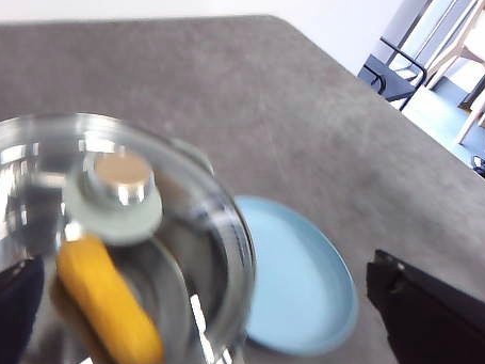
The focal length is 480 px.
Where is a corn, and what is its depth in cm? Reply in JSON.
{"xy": [90, 277], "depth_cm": 37.5}
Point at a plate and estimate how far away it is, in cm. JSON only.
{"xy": [305, 303], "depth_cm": 54.2}
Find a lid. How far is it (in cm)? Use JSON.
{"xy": [35, 183], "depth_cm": 40.2}
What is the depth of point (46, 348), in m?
0.39
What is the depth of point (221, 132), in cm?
74.4
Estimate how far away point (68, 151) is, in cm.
41.3
